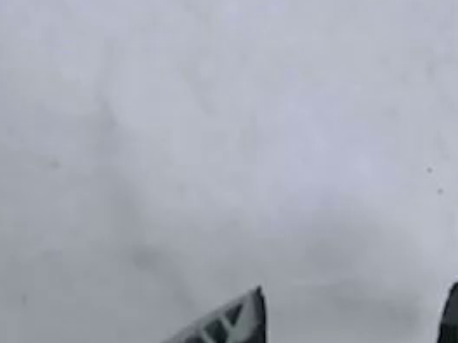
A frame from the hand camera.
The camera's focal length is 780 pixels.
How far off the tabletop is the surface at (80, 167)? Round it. 0 in.
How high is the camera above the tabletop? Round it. 6 in.
